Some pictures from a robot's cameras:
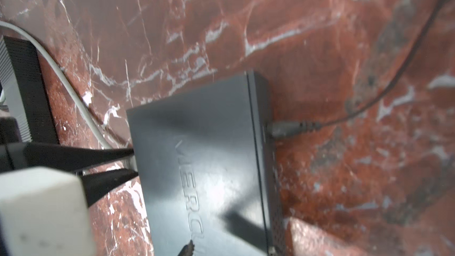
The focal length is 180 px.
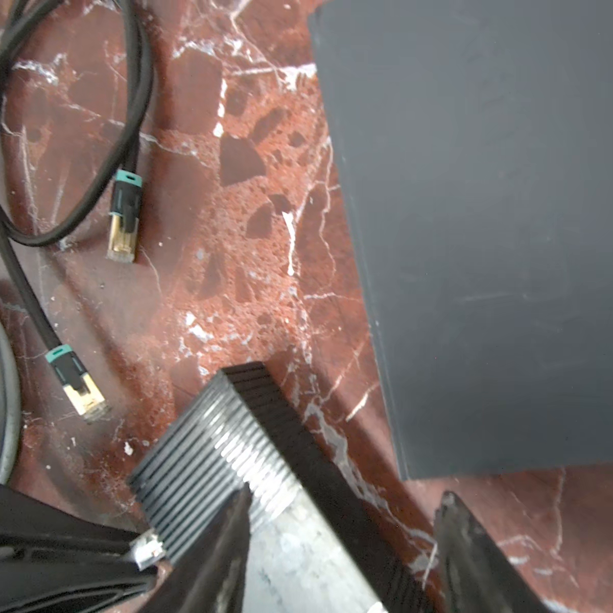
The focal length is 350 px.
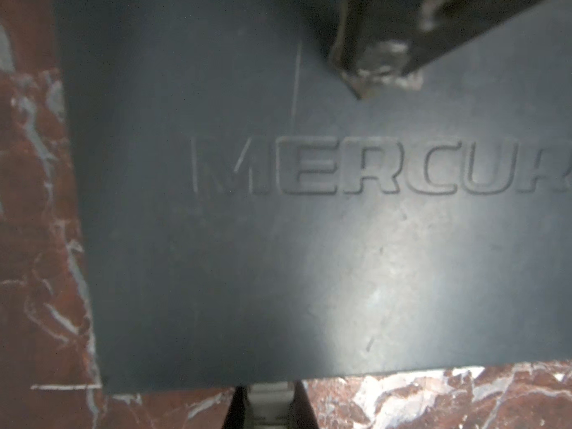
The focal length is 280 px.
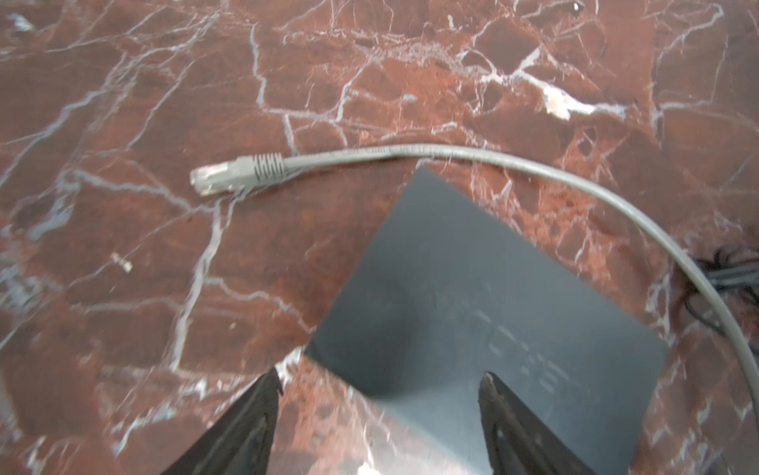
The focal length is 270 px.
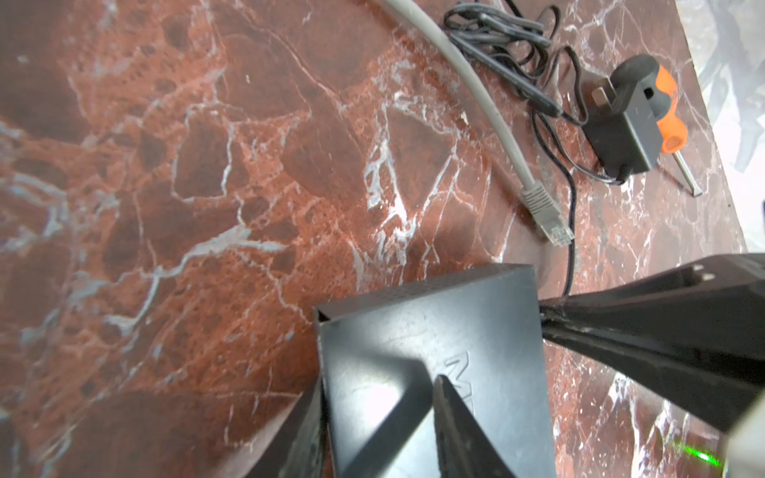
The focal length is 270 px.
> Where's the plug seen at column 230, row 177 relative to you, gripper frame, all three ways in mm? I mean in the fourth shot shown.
73 mm left / 53 mm up / 72 mm forward
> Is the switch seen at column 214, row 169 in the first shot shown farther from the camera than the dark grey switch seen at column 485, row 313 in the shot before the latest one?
no
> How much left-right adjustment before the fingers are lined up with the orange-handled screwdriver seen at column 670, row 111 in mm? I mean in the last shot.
222 mm right
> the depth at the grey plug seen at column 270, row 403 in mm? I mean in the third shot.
79 mm
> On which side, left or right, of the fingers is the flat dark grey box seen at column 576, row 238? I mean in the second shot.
right
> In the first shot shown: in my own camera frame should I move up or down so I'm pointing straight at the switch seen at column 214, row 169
up
